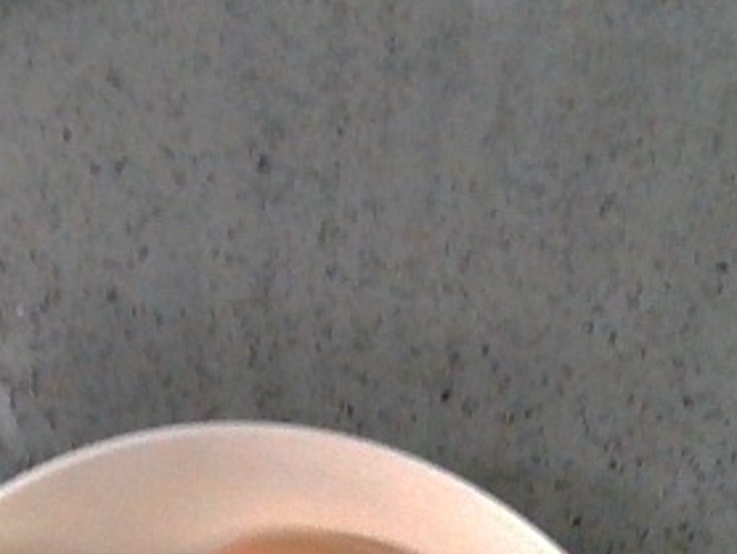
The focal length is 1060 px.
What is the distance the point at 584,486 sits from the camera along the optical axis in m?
0.206

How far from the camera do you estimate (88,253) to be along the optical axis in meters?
0.240

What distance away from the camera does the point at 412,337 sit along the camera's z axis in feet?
0.747

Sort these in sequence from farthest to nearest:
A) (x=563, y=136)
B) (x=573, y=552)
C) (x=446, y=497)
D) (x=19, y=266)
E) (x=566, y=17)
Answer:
1. (x=566, y=17)
2. (x=563, y=136)
3. (x=19, y=266)
4. (x=573, y=552)
5. (x=446, y=497)

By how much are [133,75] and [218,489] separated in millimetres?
159

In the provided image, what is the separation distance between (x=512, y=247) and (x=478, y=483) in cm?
6.4

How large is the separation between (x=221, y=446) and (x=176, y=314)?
0.081m

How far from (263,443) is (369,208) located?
0.109 metres

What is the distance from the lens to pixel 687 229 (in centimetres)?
25.4

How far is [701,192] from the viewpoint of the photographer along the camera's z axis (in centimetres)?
26.2

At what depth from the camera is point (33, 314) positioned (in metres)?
0.227

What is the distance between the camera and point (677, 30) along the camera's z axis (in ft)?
0.997

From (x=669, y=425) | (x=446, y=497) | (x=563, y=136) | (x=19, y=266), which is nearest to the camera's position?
(x=446, y=497)

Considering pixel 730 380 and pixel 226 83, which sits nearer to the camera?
pixel 730 380

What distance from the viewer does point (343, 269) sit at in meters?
0.240

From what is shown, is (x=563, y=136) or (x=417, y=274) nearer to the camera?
(x=417, y=274)

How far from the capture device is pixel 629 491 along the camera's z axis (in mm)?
206

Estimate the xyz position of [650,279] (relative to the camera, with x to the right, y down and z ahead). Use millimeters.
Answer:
(62, 1, 243)

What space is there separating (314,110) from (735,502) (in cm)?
13.9

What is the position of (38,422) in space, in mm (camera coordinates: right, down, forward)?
(-67, 30, 209)

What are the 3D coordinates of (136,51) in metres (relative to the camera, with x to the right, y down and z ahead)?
(-0.063, -0.060, 0.289)

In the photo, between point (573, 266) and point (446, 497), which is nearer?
point (446, 497)

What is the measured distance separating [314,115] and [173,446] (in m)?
0.140
